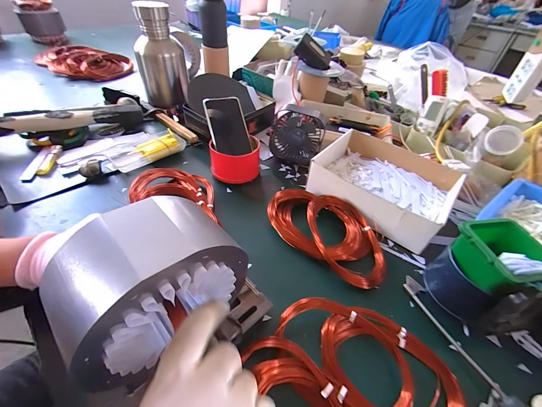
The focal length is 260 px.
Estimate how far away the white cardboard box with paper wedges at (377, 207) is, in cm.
50.6
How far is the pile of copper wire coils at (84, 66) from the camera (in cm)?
87.9
